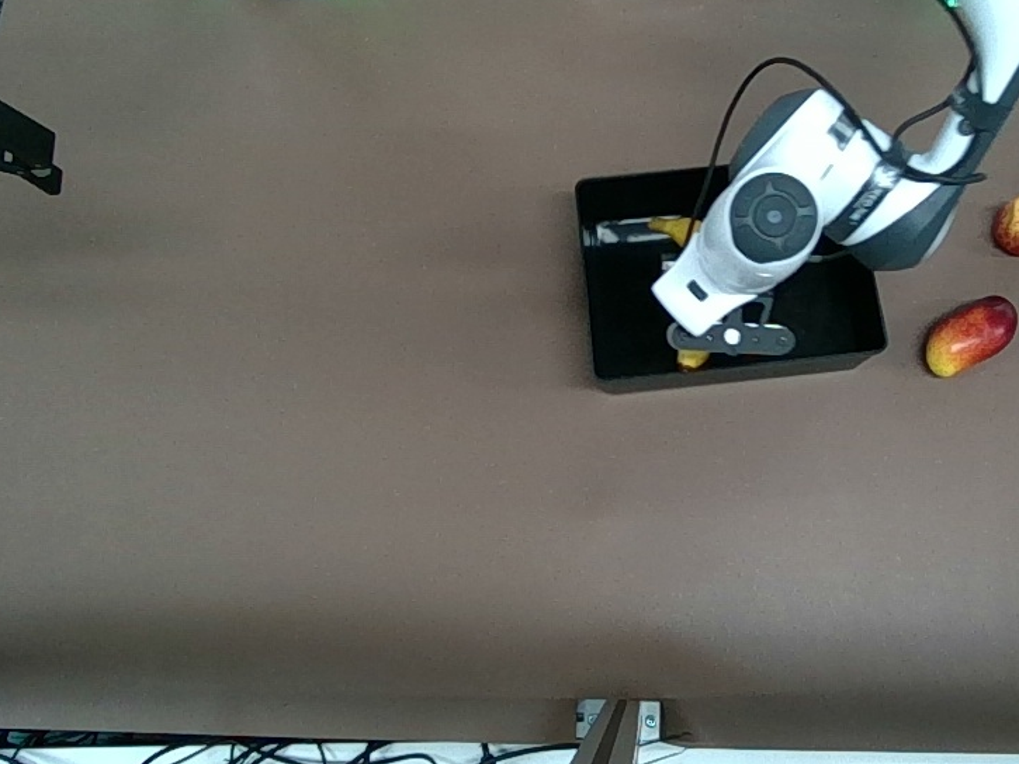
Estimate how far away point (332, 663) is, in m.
0.983
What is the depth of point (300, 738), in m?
0.964
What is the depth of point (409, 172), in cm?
116.9
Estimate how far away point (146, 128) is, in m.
1.193
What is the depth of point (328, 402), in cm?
107.2
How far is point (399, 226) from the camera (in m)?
1.145
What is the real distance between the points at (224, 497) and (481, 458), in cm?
29.1
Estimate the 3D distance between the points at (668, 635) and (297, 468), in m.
0.459
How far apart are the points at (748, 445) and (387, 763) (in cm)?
51.2
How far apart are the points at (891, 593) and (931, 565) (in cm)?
5.4
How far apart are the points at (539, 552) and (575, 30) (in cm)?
67.9
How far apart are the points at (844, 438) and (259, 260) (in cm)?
74.0
